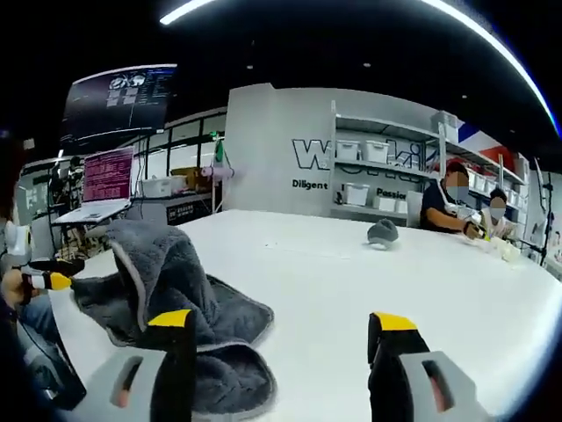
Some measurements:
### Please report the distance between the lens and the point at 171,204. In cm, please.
195cm.

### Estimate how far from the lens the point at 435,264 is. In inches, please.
18in.

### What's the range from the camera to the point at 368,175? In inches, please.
96in.

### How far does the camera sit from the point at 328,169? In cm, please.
258cm.

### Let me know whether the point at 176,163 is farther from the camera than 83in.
Yes.

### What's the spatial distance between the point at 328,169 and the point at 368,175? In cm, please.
60cm.

